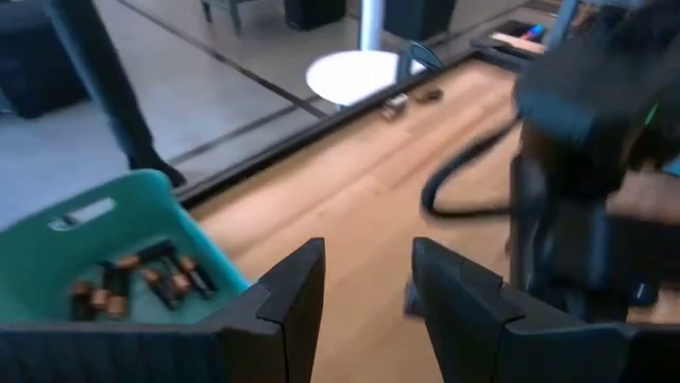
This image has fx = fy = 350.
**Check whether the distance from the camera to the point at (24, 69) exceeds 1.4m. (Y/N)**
Y

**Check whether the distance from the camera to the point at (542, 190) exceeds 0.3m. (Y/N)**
N

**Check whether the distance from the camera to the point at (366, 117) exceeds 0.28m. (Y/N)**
Y

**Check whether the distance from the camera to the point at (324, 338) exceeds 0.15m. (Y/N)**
Y

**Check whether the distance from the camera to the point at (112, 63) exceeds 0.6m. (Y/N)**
Y

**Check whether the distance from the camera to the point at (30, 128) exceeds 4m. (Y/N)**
N

